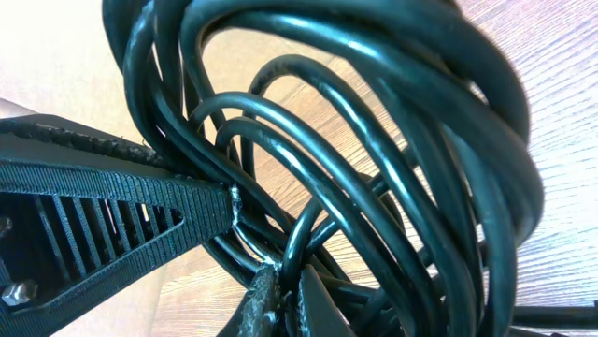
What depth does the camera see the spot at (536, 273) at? 25.7 centimeters.
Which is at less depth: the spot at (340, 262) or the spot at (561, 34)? The spot at (561, 34).
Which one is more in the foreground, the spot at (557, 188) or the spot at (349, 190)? The spot at (349, 190).
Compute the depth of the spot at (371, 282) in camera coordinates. 37.8 centimeters.
